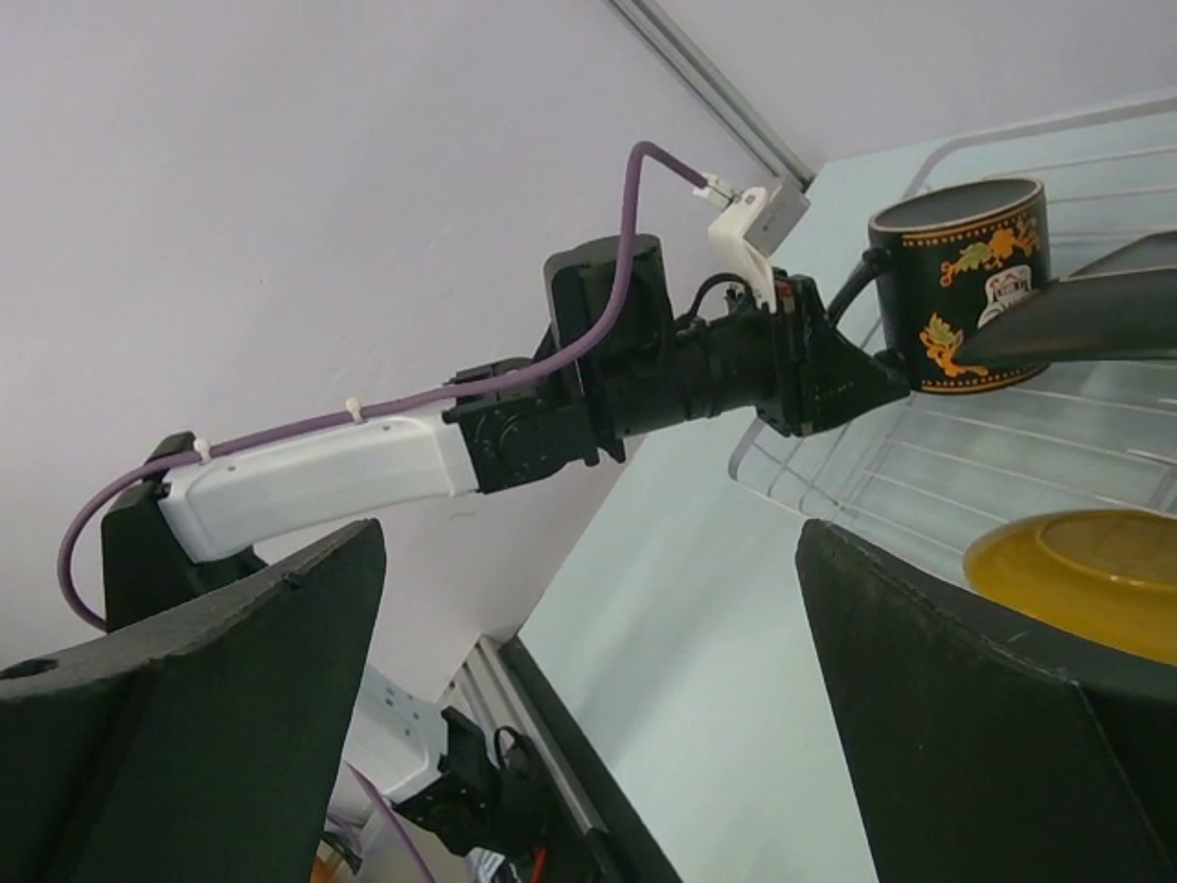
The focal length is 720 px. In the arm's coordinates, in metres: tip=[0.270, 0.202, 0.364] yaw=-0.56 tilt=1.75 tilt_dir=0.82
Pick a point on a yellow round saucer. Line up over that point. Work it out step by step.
Yellow round saucer: at (1093, 574)
Where the gripper would land: below the image
Error right in the image ≈ 0.056 m
Error up in the image ≈ 0.108 m
Image right, in the arm's axes = (cos(yaw), sin(yaw)) = (cos(-0.56), sin(-0.56)) = (0.847, -0.531)
Image up, in the arm's axes = (-sin(yaw), cos(yaw)) = (0.531, 0.847)
Move = error right × image right + error up × image up = 0.056 × (0.847, -0.531) + 0.108 × (0.531, 0.847) = (0.105, 0.062) m
Target = tip + move = (0.270, 0.202) + (0.105, 0.062) = (0.375, 0.264) m
Distance to move = √(0.105² + 0.062²) = 0.122 m
Already lined up (within 0.02 m)? 0.122 ≥ 0.02, so no
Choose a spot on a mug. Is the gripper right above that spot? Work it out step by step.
Mug: at (962, 252)
Where the gripper would land: below the image
Error right in the image ≈ 0.107 m
Error up in the image ≈ 0.281 m
Image right, in the arm's axes = (cos(yaw), sin(yaw)) = (cos(-0.56), sin(-0.56)) = (0.847, -0.531)
Image up, in the arm's axes = (-sin(yaw), cos(yaw)) = (0.531, 0.847)
Move = error right × image right + error up × image up = 0.107 × (0.847, -0.531) + 0.281 × (0.531, 0.847) = (0.240, 0.181) m
Target = tip + move = (0.270, 0.202) + (0.240, 0.181) = (0.510, 0.383) m
Distance to move = √(0.240² + 0.181²) = 0.301 m
Lined up (within 0.02 m)? 0.301 ≥ 0.02, so no
